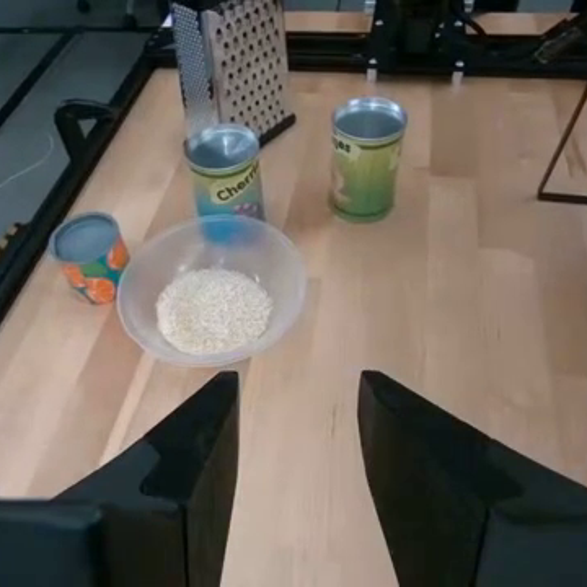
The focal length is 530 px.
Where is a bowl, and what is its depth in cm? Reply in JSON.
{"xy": [237, 243], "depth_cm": 48.8}
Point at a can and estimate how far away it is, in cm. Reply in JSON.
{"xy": [370, 116], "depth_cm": 48.6}
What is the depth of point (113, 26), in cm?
278.4
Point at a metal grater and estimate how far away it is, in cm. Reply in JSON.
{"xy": [230, 33], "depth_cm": 51.4}
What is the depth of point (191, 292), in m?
0.479
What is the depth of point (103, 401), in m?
0.432
